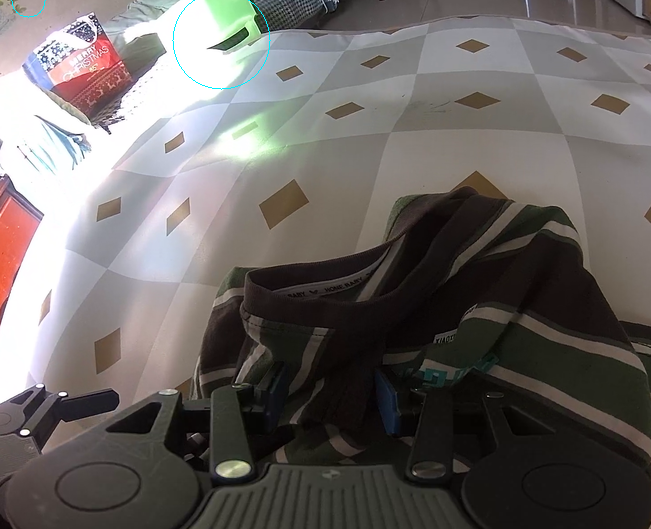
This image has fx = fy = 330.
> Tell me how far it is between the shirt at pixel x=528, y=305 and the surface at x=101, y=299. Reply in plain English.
Roughly 0.434 m in a straight line.
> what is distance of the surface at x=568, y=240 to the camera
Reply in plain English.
0.142 m from the camera.
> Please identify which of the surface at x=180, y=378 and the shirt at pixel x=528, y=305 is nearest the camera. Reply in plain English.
That's the shirt at pixel x=528, y=305.
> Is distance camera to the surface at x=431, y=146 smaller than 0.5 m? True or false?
True.
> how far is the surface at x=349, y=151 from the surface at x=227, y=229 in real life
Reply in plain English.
Approximately 0.140 m.
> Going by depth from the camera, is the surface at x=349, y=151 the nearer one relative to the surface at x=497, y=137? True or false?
False.
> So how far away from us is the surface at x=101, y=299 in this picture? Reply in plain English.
Roughly 0.348 m.
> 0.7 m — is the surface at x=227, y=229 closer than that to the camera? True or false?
True.
